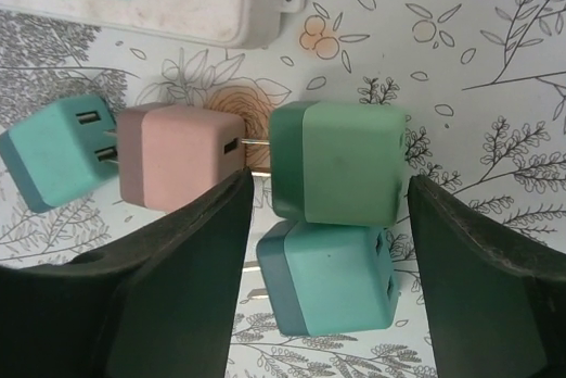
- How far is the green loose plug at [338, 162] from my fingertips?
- 1.0 centimetres.
